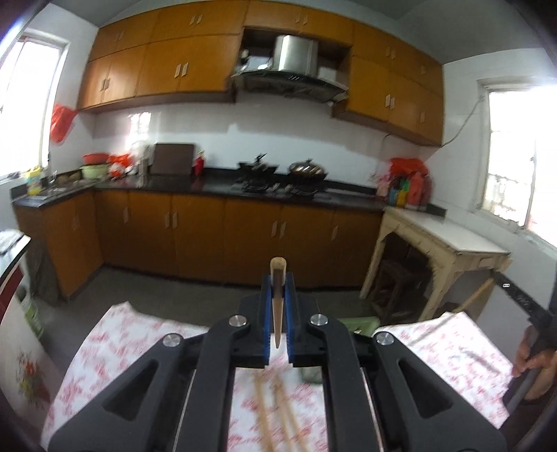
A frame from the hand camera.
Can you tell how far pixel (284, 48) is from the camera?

1236 millimetres

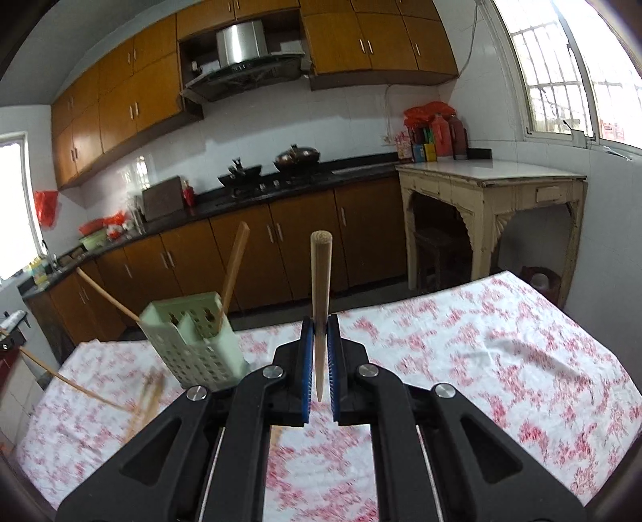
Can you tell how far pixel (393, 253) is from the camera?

1567 millimetres

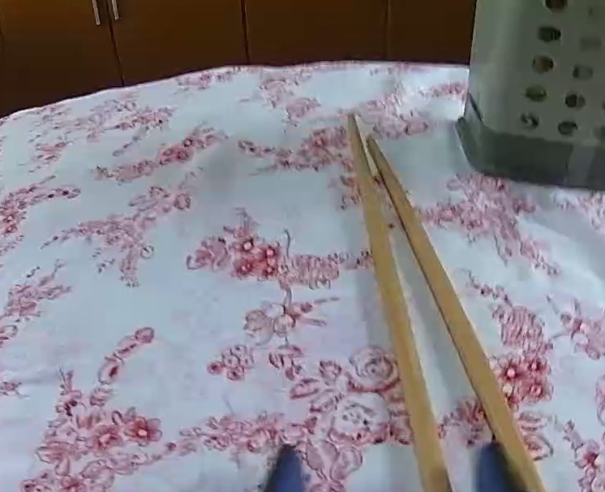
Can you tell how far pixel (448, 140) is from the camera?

248 millimetres

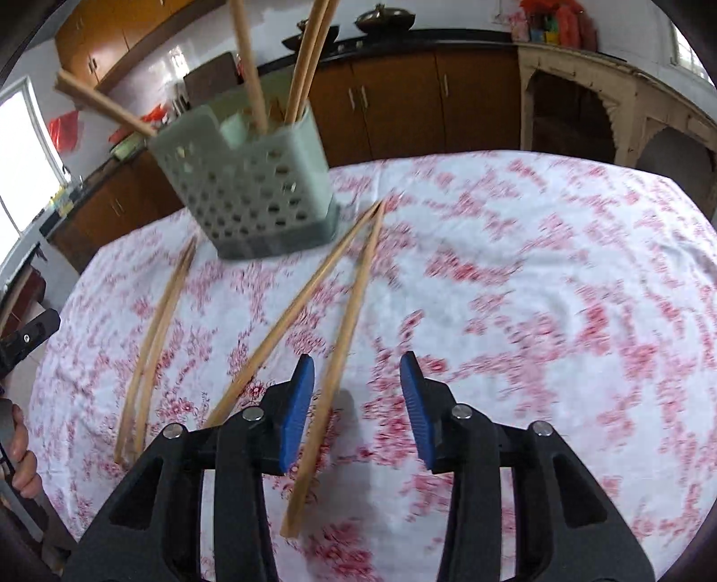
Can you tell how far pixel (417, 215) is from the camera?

229 millimetres

